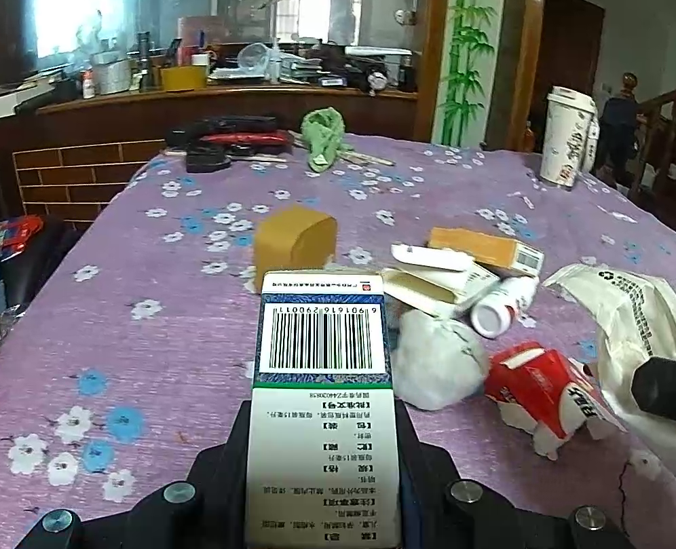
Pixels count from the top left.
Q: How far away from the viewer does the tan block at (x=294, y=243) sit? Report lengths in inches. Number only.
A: 11.0
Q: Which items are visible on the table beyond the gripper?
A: Crumpled white wad, red crumpled packaging, small white bottle, opened cartons, tan block, green cloth, lidded cup
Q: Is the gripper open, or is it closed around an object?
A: Closed around a box
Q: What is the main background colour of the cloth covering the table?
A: Purple
